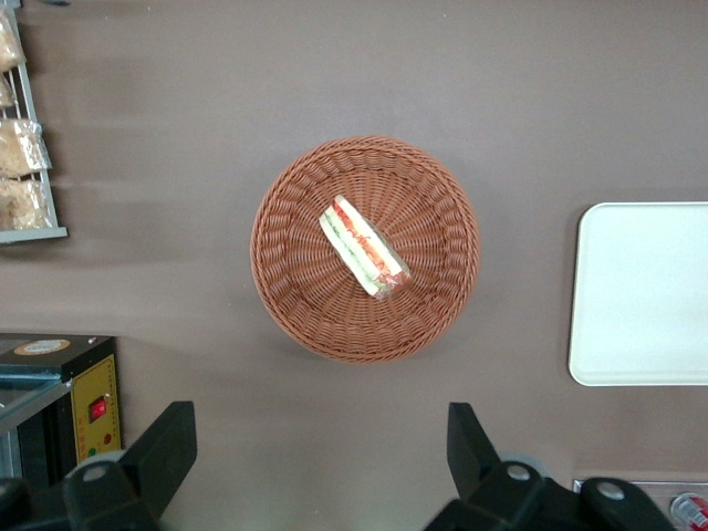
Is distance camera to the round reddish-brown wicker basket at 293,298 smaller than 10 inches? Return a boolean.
False
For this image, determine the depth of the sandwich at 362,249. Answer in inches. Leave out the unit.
19.8
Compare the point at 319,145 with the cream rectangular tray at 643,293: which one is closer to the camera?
point at 319,145
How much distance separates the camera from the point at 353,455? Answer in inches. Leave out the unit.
25.8
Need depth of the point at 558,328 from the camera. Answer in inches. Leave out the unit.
24.5
